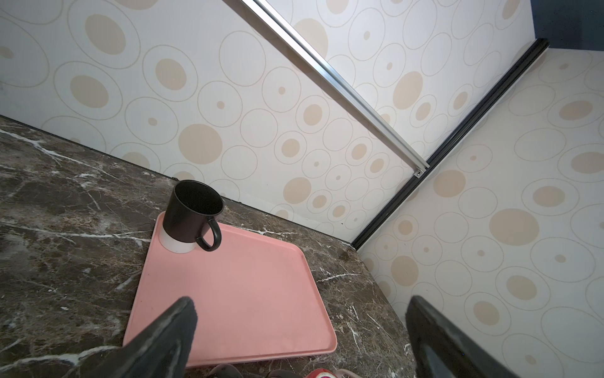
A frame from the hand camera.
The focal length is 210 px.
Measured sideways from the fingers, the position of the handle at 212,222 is 0.149 meters left.
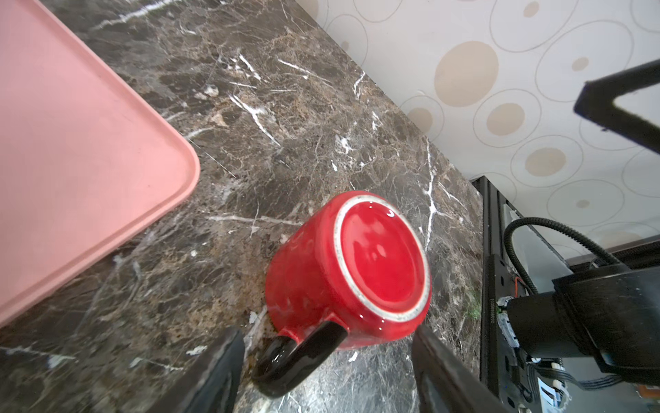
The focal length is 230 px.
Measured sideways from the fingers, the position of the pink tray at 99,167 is 0.151 meters left.
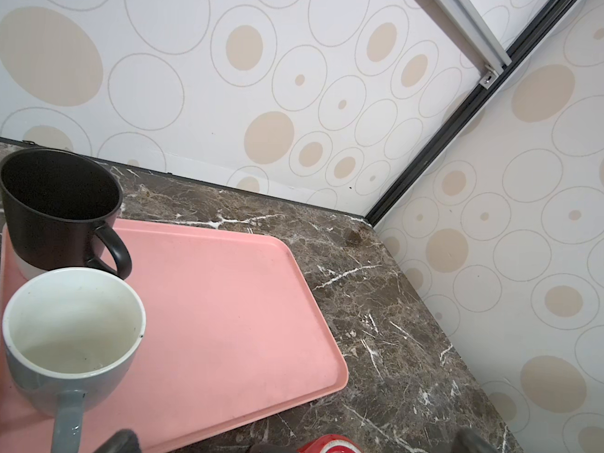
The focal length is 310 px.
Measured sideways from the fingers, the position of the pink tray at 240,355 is 0.066 meters left.
